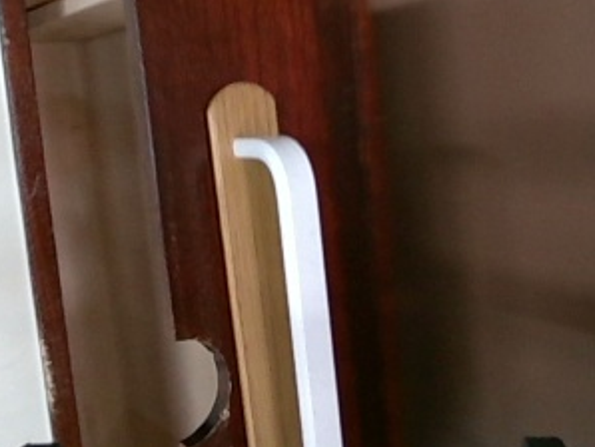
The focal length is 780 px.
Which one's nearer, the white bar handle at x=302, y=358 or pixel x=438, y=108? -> It looks like the white bar handle at x=302, y=358 is nearer.
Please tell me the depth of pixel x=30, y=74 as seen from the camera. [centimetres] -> Maybe 35.0 cm.
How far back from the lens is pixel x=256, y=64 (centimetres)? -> Looks like 29.0 cm.
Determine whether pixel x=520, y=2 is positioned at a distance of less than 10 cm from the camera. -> No.
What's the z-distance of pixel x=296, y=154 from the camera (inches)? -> Around 10.7 in.
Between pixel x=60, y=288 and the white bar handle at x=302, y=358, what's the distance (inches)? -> Somewhere around 5.6 in.
